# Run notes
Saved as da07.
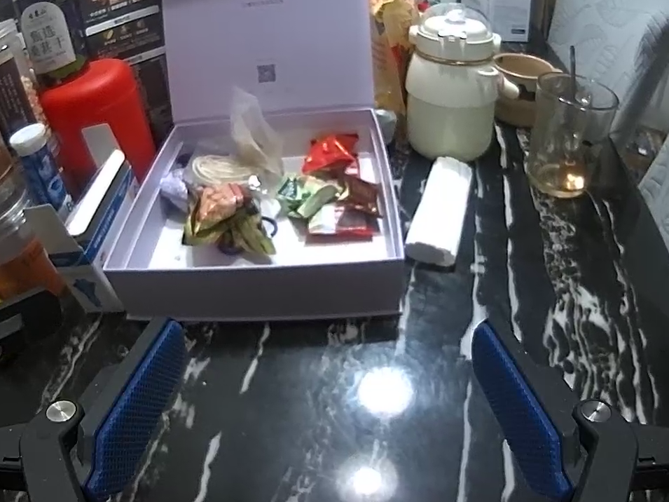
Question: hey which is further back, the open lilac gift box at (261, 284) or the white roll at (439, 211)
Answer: white roll

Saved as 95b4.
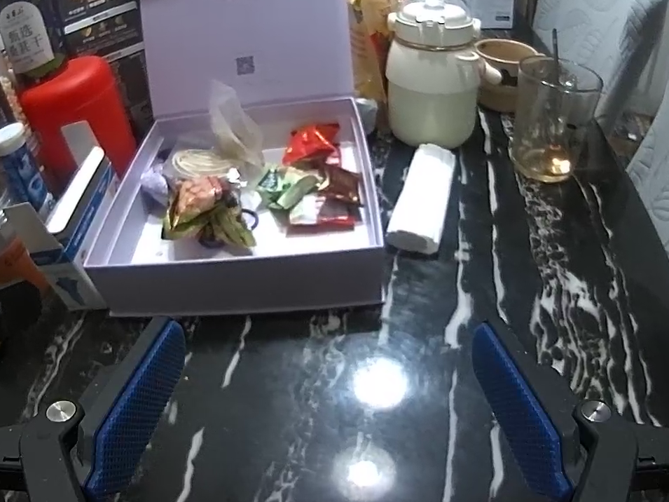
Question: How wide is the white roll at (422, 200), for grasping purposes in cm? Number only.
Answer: 4.4

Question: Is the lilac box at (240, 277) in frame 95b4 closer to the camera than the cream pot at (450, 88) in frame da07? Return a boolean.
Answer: true

